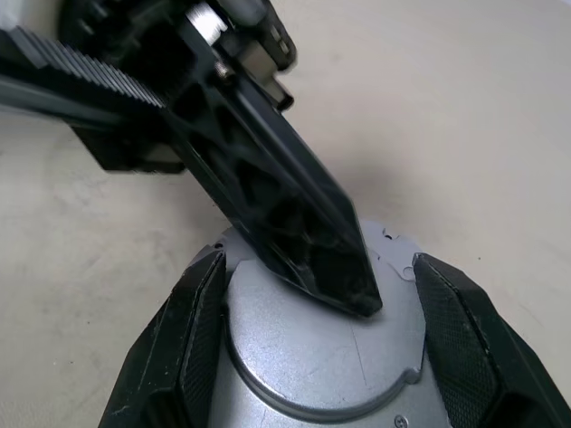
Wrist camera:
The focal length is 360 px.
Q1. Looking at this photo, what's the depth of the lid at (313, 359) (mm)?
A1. 87

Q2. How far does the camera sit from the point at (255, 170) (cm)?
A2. 8.7

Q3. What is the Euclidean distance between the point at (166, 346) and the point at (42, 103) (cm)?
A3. 5.0

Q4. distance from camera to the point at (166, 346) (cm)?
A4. 6.7

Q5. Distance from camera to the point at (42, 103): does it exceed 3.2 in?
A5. No

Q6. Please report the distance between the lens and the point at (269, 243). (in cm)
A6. 9.4

